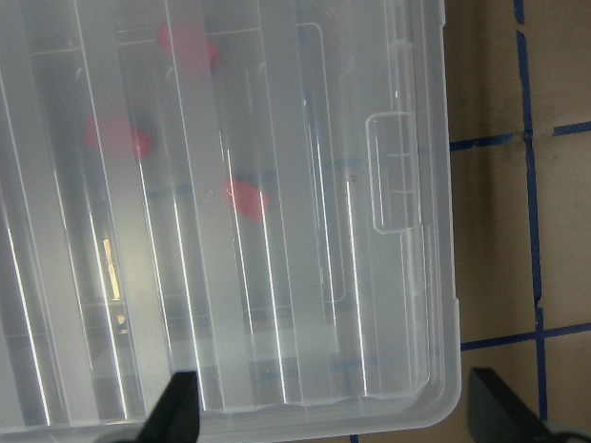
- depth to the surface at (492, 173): 495 mm
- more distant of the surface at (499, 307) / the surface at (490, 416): The surface at (499, 307)
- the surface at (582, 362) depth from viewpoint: 536 mm
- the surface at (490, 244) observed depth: 509 mm
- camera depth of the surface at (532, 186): 498 mm
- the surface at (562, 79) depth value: 478 mm
